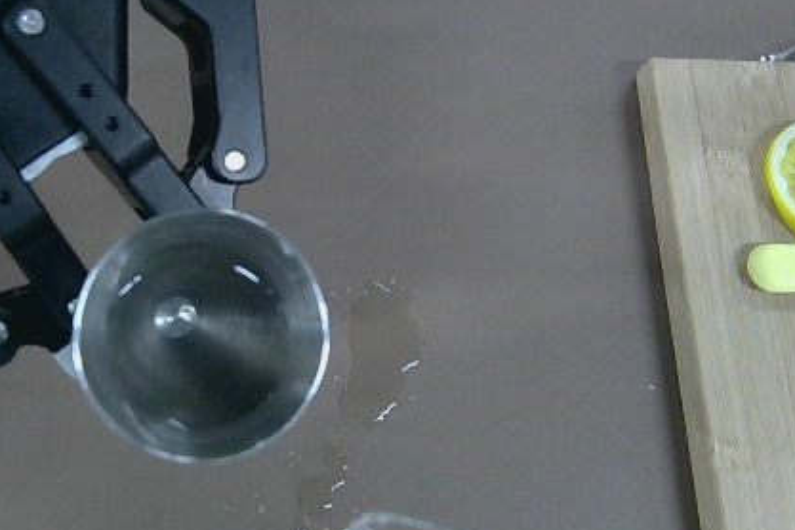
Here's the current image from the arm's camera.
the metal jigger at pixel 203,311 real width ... 5 cm
